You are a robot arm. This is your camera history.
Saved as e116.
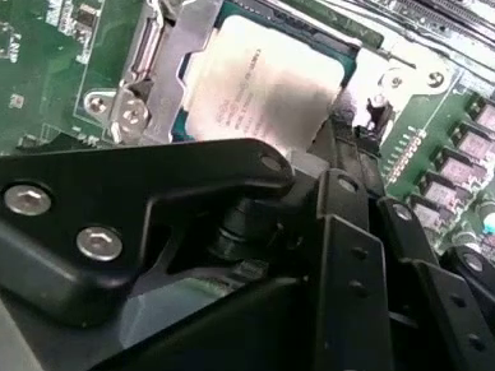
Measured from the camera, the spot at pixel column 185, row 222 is 4 inches away.
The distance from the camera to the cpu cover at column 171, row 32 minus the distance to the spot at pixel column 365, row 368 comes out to 3 inches.
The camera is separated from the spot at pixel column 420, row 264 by 4 inches.
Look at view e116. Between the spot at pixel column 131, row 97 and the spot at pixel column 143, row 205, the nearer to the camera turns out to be the spot at pixel column 143, row 205.
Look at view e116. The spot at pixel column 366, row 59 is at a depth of 6 inches.
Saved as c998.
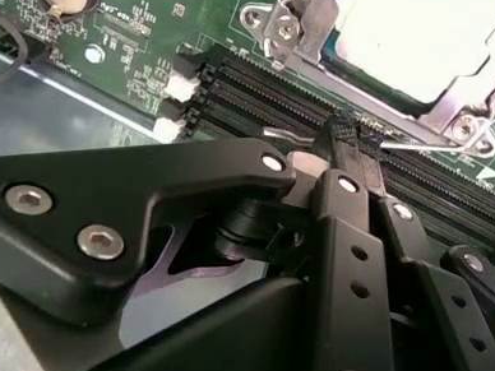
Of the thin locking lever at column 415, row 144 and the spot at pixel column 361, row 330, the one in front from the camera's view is the spot at pixel column 361, row 330.
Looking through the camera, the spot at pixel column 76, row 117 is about 8 inches away.
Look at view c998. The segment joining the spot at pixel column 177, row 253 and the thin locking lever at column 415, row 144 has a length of 4 inches.
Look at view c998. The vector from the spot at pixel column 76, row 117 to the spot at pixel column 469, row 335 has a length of 7 inches.
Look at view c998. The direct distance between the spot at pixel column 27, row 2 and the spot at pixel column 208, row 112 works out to 3 inches.
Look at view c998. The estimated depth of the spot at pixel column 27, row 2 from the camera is 8 inches.
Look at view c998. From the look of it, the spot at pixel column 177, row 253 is 4 inches from the camera.
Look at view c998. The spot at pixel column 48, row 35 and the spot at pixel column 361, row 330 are 7 inches apart.
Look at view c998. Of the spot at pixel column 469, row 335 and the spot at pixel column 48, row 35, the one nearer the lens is the spot at pixel column 469, row 335.
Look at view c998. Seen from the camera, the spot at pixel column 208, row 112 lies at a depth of 8 inches.
